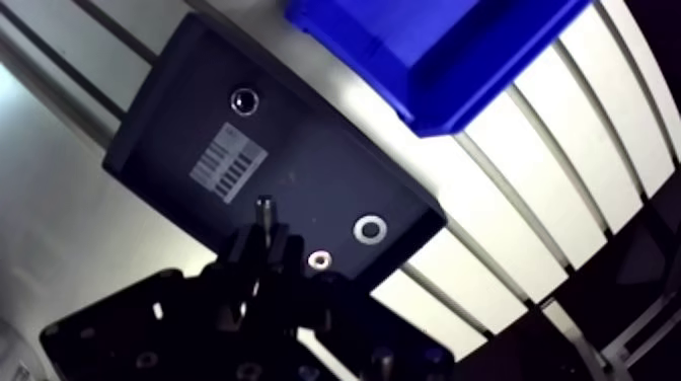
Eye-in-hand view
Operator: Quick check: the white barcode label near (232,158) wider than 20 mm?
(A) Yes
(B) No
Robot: (A) Yes
